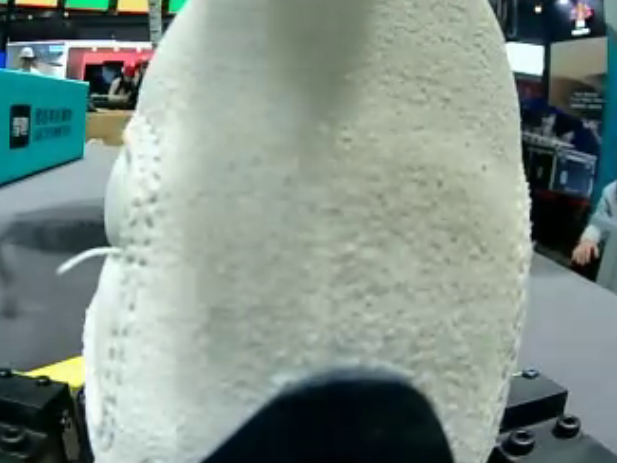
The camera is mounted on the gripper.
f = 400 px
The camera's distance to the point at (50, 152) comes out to 19.9 inches.
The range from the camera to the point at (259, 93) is 2.4 inches.
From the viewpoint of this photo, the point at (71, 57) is 148.6 inches away.
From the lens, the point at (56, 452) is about 2.5 inches away.
